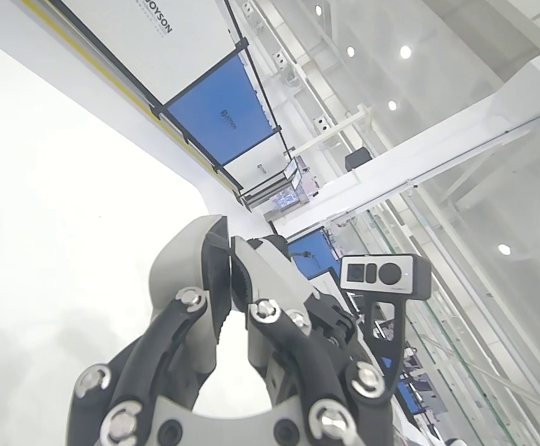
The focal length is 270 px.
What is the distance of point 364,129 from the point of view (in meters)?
4.805

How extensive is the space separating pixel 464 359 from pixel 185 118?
534.9 cm

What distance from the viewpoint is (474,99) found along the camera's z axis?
361.6 centimetres

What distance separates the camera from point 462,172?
4.161m

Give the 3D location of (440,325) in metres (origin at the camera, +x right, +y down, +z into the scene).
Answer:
(2.621, 1.637, 4.946)

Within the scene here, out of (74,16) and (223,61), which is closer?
(74,16)

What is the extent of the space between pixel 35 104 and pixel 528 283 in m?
5.196

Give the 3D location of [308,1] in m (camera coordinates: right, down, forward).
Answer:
(0.574, -3.724, 4.810)

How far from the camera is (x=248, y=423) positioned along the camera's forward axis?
6.2cm

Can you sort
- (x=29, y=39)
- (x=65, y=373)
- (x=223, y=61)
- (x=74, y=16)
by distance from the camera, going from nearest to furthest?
(x=65, y=373) < (x=29, y=39) < (x=74, y=16) < (x=223, y=61)

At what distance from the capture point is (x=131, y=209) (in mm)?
394

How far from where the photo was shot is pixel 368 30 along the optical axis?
4273 millimetres

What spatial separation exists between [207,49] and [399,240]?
14.077 ft

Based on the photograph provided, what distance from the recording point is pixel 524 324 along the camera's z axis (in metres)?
4.309

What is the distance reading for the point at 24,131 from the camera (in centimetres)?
25.6

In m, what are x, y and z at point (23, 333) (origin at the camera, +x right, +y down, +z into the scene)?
(-0.192, 0.086, 0.180)

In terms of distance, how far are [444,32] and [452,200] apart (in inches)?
87.09

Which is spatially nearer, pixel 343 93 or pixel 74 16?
pixel 74 16

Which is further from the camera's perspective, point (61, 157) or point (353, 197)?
point (353, 197)

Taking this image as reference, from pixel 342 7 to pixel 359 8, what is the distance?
1.089 ft

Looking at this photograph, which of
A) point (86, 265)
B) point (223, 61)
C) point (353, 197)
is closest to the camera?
point (86, 265)

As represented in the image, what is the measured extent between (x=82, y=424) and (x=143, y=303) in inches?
11.94

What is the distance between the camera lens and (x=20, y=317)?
18.3cm
